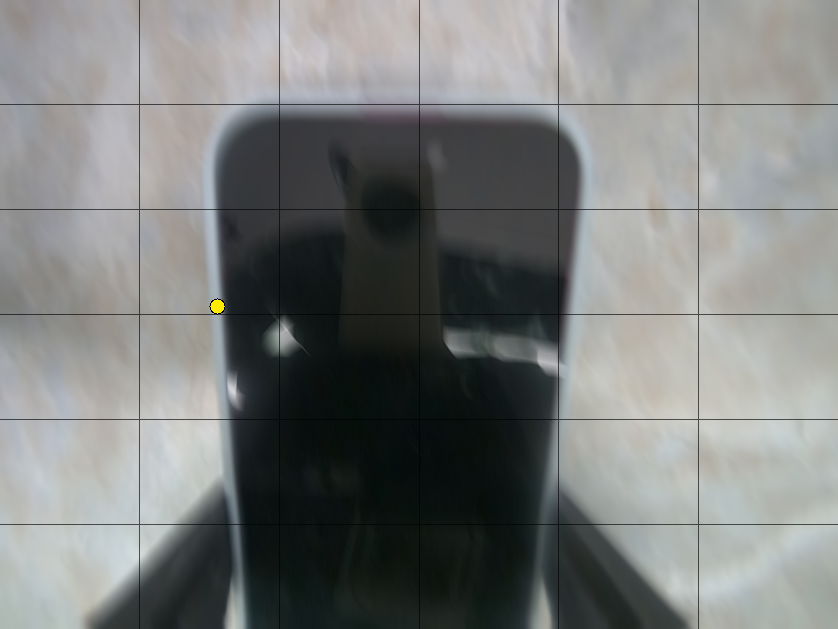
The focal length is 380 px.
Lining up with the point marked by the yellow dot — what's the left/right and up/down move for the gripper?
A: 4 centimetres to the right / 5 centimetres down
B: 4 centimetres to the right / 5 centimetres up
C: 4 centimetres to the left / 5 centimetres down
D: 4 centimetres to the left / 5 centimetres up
D
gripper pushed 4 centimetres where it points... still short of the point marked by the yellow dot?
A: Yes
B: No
B
